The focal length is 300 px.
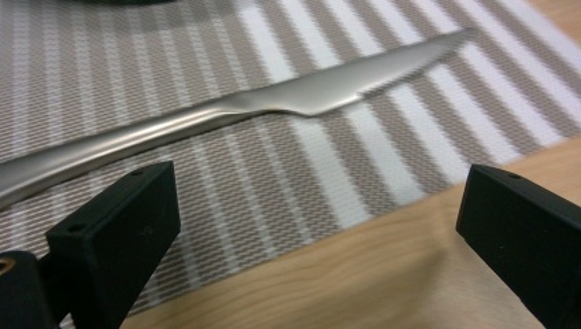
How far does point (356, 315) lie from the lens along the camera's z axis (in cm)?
9.0

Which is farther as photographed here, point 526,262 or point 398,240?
point 398,240

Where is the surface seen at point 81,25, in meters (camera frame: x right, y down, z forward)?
(-0.102, -0.068, 0.144)

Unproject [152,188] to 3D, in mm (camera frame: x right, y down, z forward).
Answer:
(-34, 6, 74)

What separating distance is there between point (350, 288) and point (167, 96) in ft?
0.34

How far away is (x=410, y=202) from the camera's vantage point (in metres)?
0.11

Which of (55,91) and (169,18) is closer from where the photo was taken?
(55,91)

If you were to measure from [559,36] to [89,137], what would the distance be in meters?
0.22

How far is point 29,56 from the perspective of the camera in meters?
0.13

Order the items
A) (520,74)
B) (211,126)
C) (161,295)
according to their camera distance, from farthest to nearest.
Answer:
(520,74) → (211,126) → (161,295)

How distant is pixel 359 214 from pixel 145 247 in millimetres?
68

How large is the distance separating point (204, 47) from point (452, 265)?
135 mm

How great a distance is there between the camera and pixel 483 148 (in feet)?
0.39

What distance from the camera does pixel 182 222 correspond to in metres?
0.10

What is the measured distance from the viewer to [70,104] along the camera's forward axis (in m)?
0.12

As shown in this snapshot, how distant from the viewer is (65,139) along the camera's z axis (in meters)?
0.12

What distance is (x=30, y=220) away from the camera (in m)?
0.10

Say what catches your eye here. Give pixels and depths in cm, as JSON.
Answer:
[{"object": "knife", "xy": [274, 103], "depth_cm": 12.0}]
